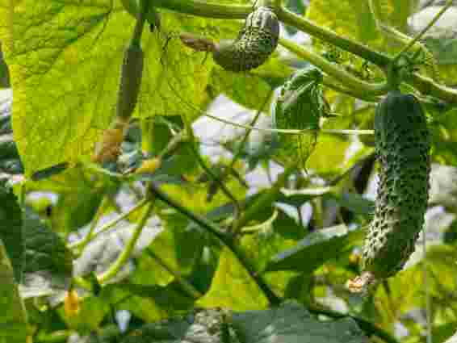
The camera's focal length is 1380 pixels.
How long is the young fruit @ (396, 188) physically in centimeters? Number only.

9.6

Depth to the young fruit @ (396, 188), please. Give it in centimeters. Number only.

71.0

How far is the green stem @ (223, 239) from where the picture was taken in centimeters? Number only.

99.3

